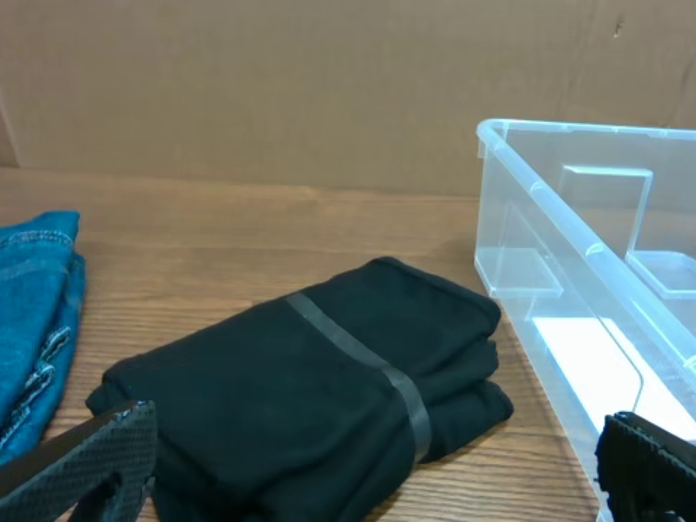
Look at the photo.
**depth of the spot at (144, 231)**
0.502 m

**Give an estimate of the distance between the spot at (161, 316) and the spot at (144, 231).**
0.154 m

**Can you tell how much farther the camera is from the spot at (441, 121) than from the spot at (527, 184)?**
0.270 m

